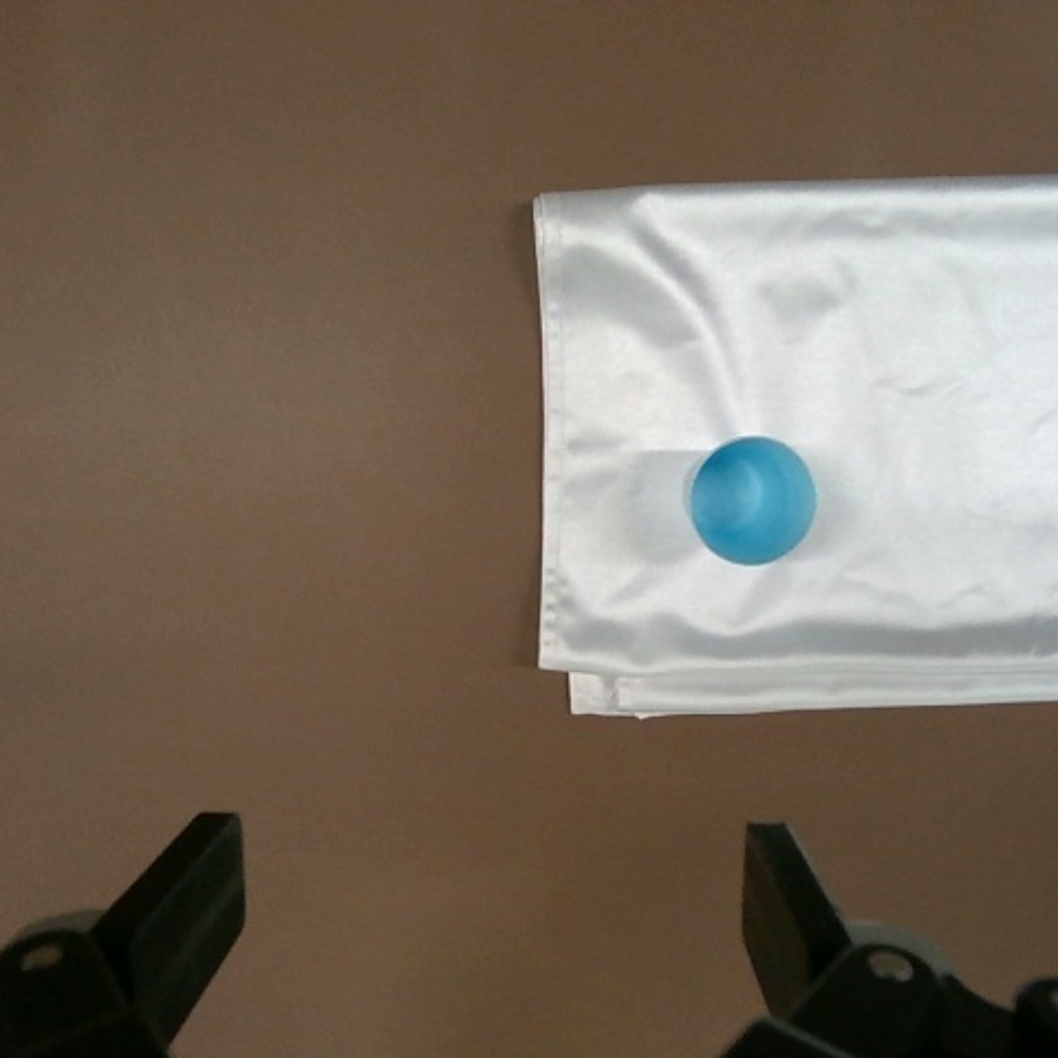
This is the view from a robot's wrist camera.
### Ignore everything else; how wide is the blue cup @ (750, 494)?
7.2 cm

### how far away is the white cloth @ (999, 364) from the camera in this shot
57.2 cm

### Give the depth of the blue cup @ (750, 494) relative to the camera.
49.0 cm

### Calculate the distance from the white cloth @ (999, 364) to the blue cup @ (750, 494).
22.5 cm

